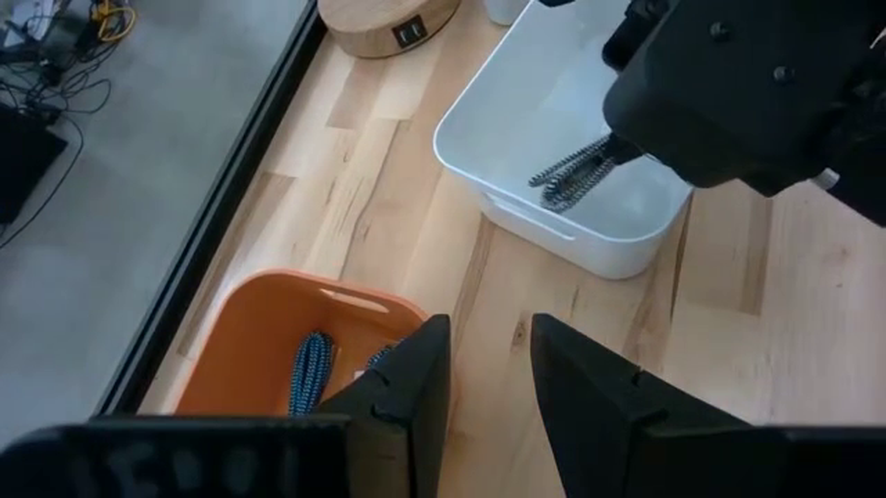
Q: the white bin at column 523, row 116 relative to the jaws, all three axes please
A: 45 millimetres right, 37 millimetres up and 242 millimetres forward.
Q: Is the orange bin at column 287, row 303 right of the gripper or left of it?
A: Left.
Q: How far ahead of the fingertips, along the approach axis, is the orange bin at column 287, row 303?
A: 163 millimetres.
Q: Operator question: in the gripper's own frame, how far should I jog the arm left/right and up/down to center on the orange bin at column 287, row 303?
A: 114 millimetres left and 74 millimetres down.
